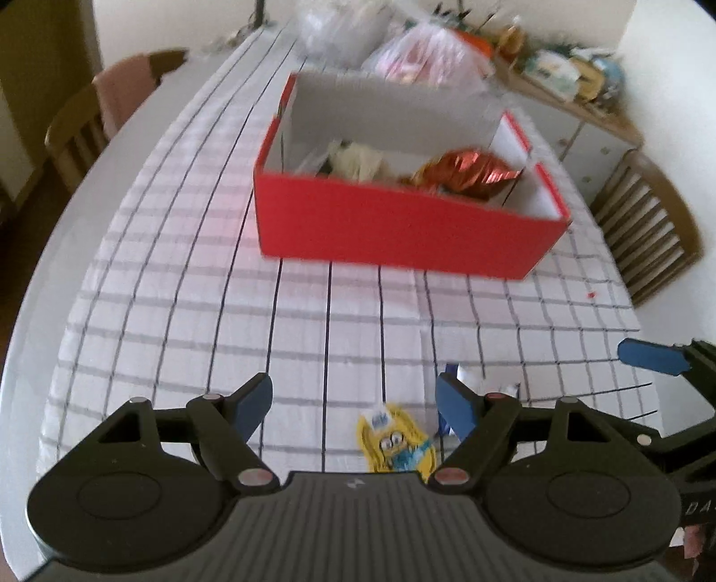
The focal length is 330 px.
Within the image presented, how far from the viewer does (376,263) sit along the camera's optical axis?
311mm

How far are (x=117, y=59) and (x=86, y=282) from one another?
1059mm

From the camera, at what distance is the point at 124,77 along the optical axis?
1.646 ft

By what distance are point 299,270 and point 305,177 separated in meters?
0.105

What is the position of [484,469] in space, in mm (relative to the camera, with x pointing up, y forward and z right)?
(-37, 62, 28)

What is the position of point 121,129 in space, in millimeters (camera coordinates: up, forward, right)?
(276, 399, -383)

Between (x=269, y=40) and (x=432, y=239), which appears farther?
(x=269, y=40)

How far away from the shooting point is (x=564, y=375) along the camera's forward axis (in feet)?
0.933

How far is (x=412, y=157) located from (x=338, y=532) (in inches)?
17.49

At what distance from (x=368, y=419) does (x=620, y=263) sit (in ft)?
3.544

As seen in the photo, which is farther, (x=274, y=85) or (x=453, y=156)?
(x=274, y=85)

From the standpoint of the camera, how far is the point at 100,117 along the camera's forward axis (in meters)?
0.519

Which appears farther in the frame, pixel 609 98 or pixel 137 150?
pixel 609 98

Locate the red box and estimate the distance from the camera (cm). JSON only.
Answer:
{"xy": [410, 228], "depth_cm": 26.2}

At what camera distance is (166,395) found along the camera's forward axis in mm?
227

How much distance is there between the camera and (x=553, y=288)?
0.341 meters

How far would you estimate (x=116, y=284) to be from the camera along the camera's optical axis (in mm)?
266

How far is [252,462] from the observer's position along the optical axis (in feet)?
0.215
